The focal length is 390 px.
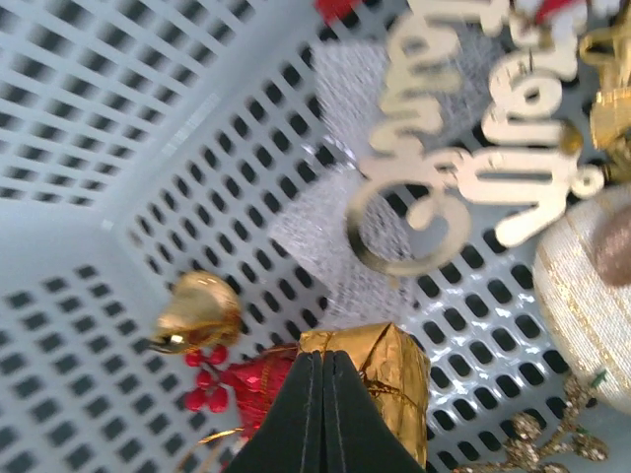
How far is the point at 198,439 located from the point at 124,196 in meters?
0.111

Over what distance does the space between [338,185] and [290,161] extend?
0.94 inches

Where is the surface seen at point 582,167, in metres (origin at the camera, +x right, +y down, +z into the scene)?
(0.084, -0.022, 0.118)

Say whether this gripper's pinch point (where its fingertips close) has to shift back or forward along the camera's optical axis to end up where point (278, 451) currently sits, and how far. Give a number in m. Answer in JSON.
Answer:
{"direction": "back", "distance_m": 0.042}

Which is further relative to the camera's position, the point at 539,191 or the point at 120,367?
the point at 120,367

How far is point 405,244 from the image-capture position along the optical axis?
5.07 inches

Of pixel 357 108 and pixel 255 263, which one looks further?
pixel 255 263

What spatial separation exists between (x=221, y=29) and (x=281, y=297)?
103mm

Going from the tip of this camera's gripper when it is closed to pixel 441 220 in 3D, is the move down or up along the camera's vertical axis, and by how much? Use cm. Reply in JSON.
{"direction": "up", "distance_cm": 3.9}

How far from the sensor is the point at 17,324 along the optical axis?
143mm

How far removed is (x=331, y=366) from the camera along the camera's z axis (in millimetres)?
81

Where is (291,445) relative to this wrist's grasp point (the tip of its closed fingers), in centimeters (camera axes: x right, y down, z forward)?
(-0.6, -0.3, -4.0)

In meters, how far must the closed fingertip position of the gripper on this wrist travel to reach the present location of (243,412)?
0.075

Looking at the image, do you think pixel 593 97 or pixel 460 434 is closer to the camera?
pixel 593 97

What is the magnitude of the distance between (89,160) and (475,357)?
0.165m

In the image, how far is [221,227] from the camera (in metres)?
0.165

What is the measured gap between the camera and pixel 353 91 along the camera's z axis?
5.11 inches

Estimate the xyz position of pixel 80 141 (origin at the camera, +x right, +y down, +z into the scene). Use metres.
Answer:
(-0.084, -0.035, 0.139)

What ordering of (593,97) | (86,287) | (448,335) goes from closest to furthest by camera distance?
(593,97), (448,335), (86,287)

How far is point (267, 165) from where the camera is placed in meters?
0.154

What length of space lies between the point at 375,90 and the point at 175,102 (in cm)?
7.6

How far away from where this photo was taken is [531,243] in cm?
12.7

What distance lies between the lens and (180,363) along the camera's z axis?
176 mm

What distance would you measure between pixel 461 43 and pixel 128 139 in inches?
4.89

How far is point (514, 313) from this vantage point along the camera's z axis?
0.137 m

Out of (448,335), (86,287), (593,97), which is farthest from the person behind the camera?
(86,287)

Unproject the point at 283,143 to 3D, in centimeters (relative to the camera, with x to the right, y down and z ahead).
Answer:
(-1.1, -3.7, 15.1)
